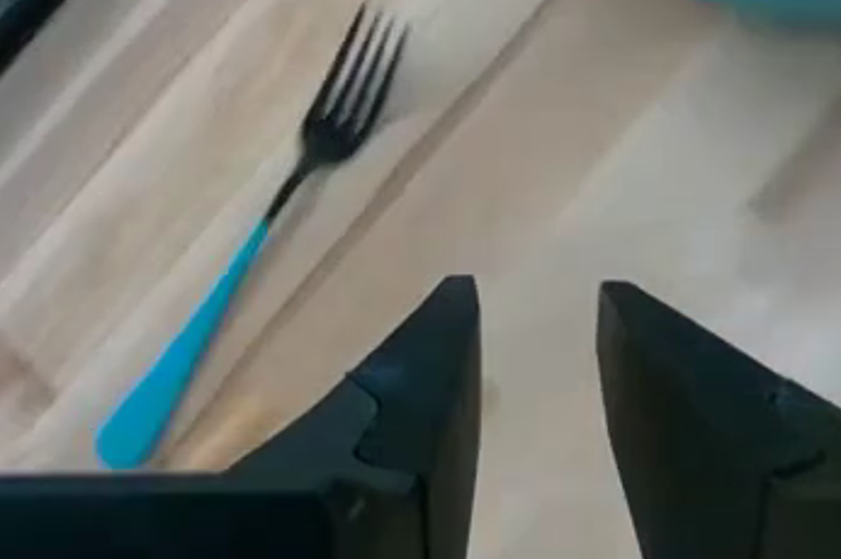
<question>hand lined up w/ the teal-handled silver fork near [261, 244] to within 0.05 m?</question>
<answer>no</answer>
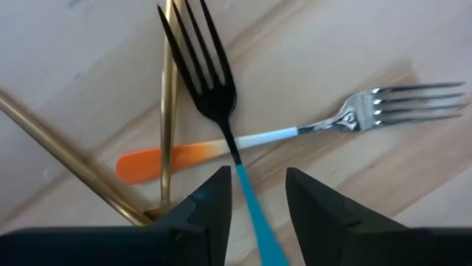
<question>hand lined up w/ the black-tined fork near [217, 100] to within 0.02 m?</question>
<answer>no</answer>
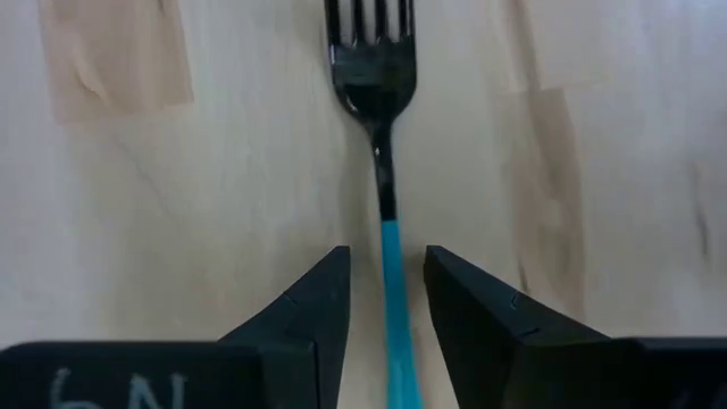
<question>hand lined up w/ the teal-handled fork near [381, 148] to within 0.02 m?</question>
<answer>no</answer>
